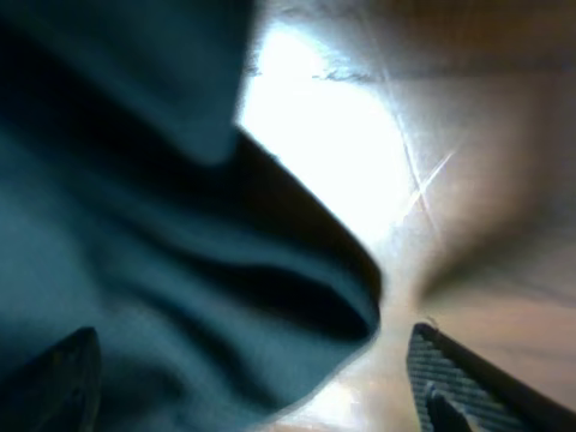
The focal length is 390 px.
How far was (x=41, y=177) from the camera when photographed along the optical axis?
7.1 cm

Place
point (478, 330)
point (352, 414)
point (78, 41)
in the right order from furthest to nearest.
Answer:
point (352, 414) → point (478, 330) → point (78, 41)

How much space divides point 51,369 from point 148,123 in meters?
0.049

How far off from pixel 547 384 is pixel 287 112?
4.64 inches

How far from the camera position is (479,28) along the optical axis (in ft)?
0.179

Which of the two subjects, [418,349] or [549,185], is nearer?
[549,185]

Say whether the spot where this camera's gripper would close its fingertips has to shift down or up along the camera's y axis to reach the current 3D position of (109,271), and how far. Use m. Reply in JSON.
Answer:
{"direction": "up", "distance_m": 0.021}

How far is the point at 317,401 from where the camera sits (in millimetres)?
162

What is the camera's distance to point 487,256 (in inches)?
3.42

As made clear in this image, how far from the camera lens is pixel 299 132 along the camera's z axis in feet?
0.229

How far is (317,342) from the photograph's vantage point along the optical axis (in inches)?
3.83

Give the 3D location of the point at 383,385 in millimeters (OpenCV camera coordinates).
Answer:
(33, 60, 142)

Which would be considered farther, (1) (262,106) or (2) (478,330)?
(2) (478,330)

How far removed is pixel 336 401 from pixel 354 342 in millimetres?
77

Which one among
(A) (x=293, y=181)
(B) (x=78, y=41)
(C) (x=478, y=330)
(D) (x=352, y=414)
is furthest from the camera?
(D) (x=352, y=414)

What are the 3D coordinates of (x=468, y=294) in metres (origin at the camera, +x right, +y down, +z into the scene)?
(0.043, 0.019, 0.097)

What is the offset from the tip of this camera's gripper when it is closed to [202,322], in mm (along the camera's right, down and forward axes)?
(-12, -8, 2)

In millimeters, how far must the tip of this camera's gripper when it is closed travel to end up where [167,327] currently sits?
23

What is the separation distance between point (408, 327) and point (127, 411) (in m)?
0.085

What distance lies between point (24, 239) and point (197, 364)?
0.054 meters

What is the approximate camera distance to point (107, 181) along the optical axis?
0.235 ft

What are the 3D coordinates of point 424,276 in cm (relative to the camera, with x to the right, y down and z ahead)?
(3.2, 1.4, 9.4)

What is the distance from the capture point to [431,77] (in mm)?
60

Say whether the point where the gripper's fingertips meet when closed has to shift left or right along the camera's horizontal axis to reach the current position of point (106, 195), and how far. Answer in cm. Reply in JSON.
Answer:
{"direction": "left", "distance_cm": 2.6}

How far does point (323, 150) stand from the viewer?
0.237 feet
